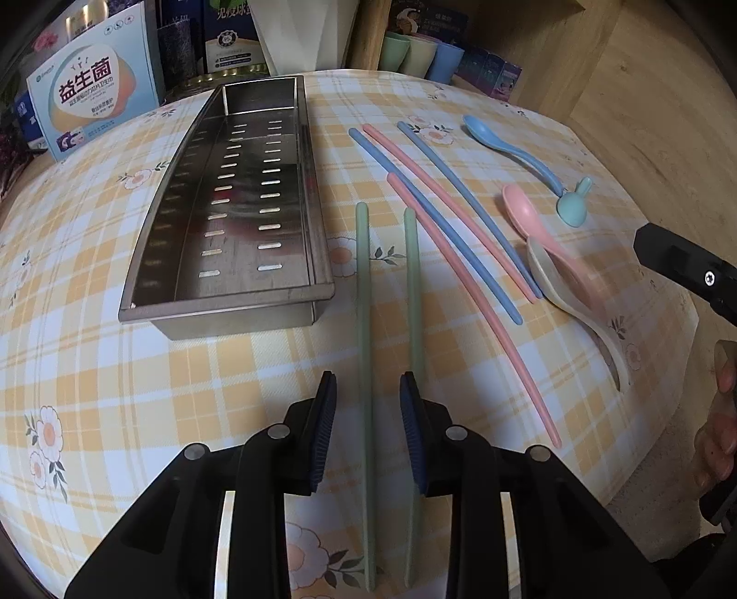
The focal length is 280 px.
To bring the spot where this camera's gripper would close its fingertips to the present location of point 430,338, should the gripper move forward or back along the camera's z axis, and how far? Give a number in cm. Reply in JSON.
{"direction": "forward", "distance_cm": 1.9}

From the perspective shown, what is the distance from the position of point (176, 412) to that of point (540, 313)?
0.745 feet

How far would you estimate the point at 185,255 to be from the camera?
150 mm

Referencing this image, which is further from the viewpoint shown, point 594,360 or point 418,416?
point 594,360

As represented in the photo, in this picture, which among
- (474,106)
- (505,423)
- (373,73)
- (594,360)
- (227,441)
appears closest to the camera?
(227,441)

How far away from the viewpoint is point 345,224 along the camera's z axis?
0.587ft

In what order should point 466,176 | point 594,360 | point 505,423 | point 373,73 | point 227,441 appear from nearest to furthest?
point 227,441 < point 505,423 < point 594,360 < point 466,176 < point 373,73

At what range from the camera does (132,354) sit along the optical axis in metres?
0.12

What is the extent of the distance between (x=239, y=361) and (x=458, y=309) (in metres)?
0.12

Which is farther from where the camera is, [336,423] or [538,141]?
[538,141]

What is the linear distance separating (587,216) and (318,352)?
1.101ft

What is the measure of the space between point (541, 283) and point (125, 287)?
0.24 metres

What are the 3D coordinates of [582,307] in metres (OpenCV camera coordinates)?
(0.161, 0.001, 0.167)

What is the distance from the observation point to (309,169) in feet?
0.47

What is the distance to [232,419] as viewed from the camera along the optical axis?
0.11 metres

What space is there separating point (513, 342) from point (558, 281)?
6.8 cm

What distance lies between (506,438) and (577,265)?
0.512 ft

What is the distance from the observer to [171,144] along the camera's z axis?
0.21 m

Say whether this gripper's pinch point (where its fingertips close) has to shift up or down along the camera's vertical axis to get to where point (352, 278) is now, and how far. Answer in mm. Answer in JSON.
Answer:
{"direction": "up", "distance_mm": 51}

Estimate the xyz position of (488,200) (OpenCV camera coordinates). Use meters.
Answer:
(0.106, -0.093, 0.220)

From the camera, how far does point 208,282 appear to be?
14.4 cm

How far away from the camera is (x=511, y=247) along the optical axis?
0.19 m

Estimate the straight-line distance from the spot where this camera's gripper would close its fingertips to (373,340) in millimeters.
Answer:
22

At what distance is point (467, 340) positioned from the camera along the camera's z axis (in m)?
0.15

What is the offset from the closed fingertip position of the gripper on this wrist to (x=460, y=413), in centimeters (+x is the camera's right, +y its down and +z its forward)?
(4.8, 2.0, 0.1)

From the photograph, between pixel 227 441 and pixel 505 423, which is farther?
pixel 505 423

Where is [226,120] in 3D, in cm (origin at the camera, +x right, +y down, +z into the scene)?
(-15.4, -20.5, 23.4)
